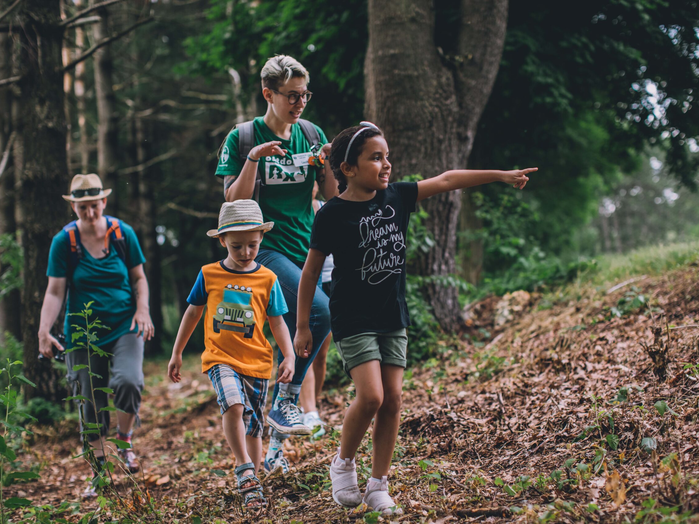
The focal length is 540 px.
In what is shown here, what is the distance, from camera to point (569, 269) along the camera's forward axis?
24.3ft

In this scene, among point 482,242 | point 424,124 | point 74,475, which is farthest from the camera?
point 482,242

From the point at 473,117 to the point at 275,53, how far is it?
3.84 metres

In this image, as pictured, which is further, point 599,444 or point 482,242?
point 482,242

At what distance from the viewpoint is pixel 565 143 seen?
12.4 meters

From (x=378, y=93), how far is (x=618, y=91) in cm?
547

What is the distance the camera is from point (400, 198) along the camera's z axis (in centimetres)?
305

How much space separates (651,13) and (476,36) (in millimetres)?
3618

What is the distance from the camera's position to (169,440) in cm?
623

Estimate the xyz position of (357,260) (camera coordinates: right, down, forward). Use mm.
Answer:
(44, -8, 2869)

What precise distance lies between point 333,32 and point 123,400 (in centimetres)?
650

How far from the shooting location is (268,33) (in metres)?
9.46

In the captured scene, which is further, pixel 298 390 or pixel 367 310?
pixel 298 390

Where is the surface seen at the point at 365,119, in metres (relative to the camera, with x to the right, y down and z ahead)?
(0.21, -1.83, 6.87)

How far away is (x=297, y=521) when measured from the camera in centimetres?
295

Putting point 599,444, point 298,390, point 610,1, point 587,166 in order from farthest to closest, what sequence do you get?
point 587,166 > point 610,1 > point 298,390 > point 599,444

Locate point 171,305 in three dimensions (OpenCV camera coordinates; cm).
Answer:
(-962, 235, 2892)

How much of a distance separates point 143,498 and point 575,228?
16.3m

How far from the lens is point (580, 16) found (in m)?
8.61

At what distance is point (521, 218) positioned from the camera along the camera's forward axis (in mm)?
9396

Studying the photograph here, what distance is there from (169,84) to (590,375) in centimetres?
1680

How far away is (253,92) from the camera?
11.8 meters

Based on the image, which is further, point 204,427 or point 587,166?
point 587,166
